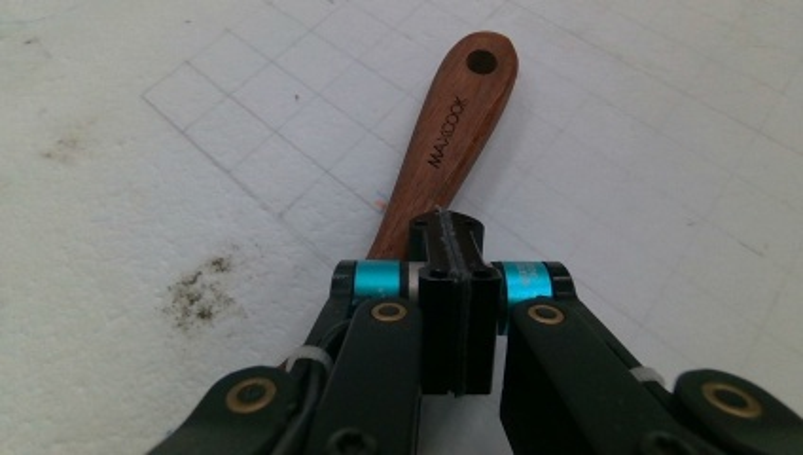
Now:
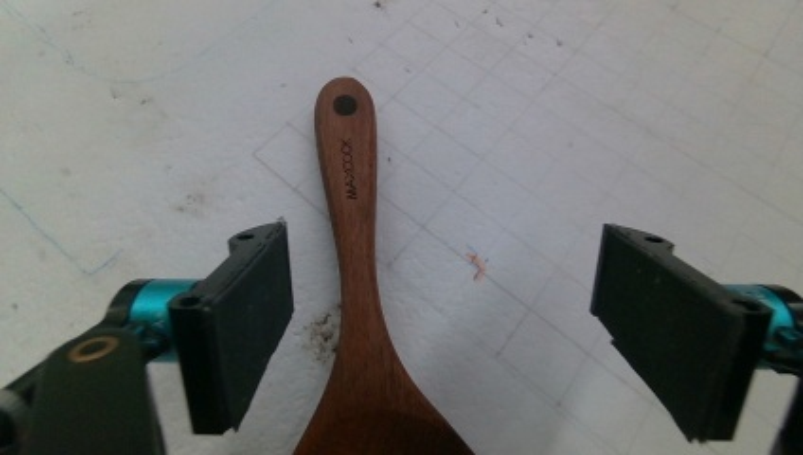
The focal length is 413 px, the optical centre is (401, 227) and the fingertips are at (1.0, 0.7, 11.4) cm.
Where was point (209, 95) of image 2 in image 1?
[102, 34]
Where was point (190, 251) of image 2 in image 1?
[51, 201]
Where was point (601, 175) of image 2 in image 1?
[555, 109]
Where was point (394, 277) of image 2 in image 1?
[285, 229]
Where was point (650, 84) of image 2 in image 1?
[625, 6]
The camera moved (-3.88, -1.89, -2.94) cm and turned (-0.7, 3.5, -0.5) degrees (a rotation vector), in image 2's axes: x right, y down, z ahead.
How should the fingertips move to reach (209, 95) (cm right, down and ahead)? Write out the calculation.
Same point in image 1: (102, 34)
Lens distortion: small
Without the rotation = (102, 34) rotated by (0.7, -3.5, 0.5) degrees = (62, 15)
Shift in x = 62 - 209 = -147 px
Pixels from centre = 62 - 401 = -339 px
Depth = (focal length · move right - pixels from centre · move ahead) / shift = (413 · (-3.88) - (-339) · (-2.94)) / (-147) = (-1602.44 - 996.66) / (-147) = -2599.1 / (-147) = 17.7 cm
Right of the camera = (x - centre x) · depth / focal length = (209 - 401) · 17.7 / 413 = -8.2 cm
Down from the camera = (y - centre y) · depth / focal length = (95 - 227) · 17.7 / 413 = -5.7 cm
Offset = (right, down, depth) - fingertips = (-8.2, -5.7, 17.7) - (1.0, 0.7, 11.4) = (-9.2, -6.4, 6.3) cm
Would closing now pinch that exact spot? no
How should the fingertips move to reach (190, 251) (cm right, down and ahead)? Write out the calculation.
Same point in image 1: (51, 201)
Lens distortion: small
Without the rotation = (51, 201) rotated by (0.7, -3.5, 0.5) degrees = (5, 191)
Shift in x = 5 - 190 = -185 px
Pixels from centre = 5 - 401 = -396 px
Depth = (focal length · move right - pixels from centre · move ahead) / shift = (413 · (-3.88) - (-396) · (-2.94)) / (-185) = (-1602.44 - 1164.24) / (-185) = -2766.68 / (-185) = 15.0 cm
Right of the camera = (x - centre x) · depth / focal length = (190 - 401) · 15.0 / 413 = -7.7 cm
Down from the camera = (y - centre y) · depth / focal length = (251 - 227) · 15.0 / 413 = 0.9 cm
Offset = (right, down, depth) - fingertips = (-7.7, 0.9, 15.0) - (1.0, 0.7, 11.4) = (-8.7, 0.2, 3.6) cm
Would closing now pinch that exact spot? no
